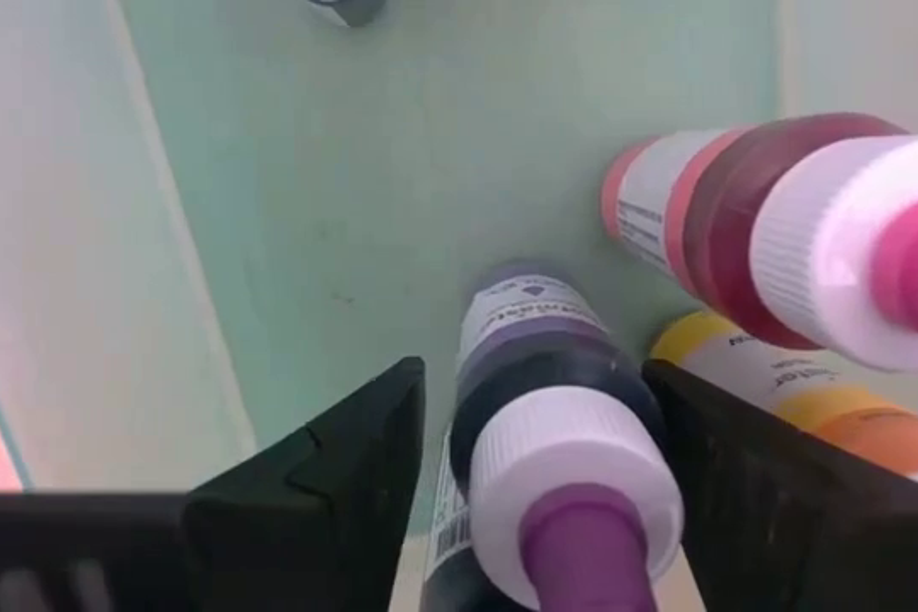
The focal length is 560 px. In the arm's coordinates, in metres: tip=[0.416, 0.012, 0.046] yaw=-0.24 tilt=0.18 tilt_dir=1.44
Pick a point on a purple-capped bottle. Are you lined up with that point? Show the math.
Purple-capped bottle: pixel (556, 459)
Going straight down, the gripper lands at: (536, 401)
Gap right in the picture ~ -0.001 m
Gap up in the picture ~ 0.008 m, after correcting for the viewing angle (in raw pixels, the point is below the landing spot)
Picture right, in the arm's axes = (cos(yaw), sin(yaw)) = (cos(-0.24), sin(-0.24)) = (0.971, -0.238)
Picture up, in the arm's axes = (-sin(yaw), cos(yaw)) = (0.238, 0.971)
Move = gap right * picture right + gap up * picture up = -0.001 * (0.971, -0.238) + 0.008 * (0.238, 0.971) = (0.001, 0.008) m
New position = tip + move = (0.416, 0.012) + (0.001, 0.008) = (0.417, 0.020) m
Length of the move = sqrt(0.001**2 + 0.008**2) = 0.008 m
Lined up (within 0.02 m)? 0.008 < 0.02, so yes
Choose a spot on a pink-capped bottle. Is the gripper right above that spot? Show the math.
Pink-capped bottle: pixel (859, 211)
Going straight down, the gripper lands at: (536, 401)
Gap right in the picture ~ 0.031 m
Gap up in the picture ~ 0.038 m
Picture right, in the arm's axes = (cos(yaw), sin(yaw)) = (cos(-0.24), sin(-0.24)) = (0.971, -0.238)
Picture up, in the arm's axes = (-sin(yaw), cos(yaw)) = (0.238, 0.971)
Move = gap right * picture right + gap up * picture up = 0.031 * (0.971, -0.238) + 0.038 * (0.238, 0.971) = (0.039, 0.030) m
New position = tip + move = (0.416, 0.012) + (0.039, 0.030) = (0.455, 0.042) m
Length of the move = sqrt(0.039**2 + 0.030**2) = 0.049 m
Lined up (within 0.02 m)? 0.049 >= 0.02, so no
